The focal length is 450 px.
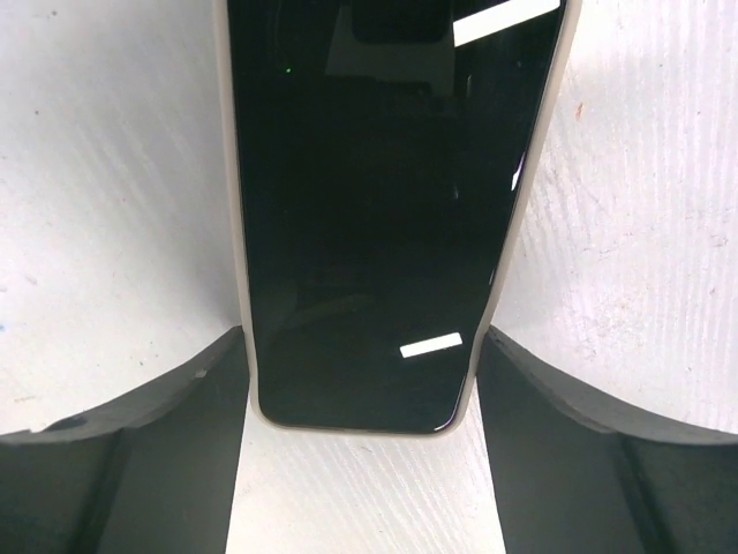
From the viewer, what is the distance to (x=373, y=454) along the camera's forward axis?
7.36 inches

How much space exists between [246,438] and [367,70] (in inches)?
5.85

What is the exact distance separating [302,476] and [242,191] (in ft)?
0.447

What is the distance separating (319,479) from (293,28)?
174 mm

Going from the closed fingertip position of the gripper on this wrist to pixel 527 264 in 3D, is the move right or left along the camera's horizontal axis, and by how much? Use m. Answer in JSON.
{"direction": "right", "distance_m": 0.049}

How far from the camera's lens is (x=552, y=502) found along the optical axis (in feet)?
0.273

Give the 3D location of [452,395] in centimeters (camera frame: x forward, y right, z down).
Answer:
(14.8, 2.7, 3.7)

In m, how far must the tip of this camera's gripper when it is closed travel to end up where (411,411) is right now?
0.030

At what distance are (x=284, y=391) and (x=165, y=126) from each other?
0.086 metres

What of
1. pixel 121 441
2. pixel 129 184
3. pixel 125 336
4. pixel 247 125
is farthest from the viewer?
pixel 125 336

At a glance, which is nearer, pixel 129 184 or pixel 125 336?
pixel 129 184

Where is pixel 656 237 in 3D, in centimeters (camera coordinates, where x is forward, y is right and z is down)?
(13.0, 8.3, -1.3)

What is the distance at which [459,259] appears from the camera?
12.3 cm

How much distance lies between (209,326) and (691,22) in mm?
156

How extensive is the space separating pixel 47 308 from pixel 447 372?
136mm

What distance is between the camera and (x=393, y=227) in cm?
11.8

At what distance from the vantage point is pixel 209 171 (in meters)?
0.124

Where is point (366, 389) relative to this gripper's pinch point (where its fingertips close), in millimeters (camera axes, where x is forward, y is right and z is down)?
(-3, 0, 17)

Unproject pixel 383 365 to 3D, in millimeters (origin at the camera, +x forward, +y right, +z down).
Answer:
(142, 4, 26)

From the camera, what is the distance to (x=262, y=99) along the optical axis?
0.336ft

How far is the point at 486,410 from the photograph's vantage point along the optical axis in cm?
12.9

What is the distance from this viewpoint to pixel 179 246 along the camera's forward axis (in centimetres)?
13.7

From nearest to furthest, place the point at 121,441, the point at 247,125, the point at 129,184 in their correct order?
the point at 121,441, the point at 247,125, the point at 129,184

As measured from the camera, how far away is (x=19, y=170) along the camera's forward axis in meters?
0.125

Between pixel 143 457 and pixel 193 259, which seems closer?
pixel 143 457

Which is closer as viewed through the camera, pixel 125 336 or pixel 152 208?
pixel 152 208

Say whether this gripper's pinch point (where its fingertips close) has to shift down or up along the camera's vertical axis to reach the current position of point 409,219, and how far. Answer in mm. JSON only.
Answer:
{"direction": "up", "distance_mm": 34}
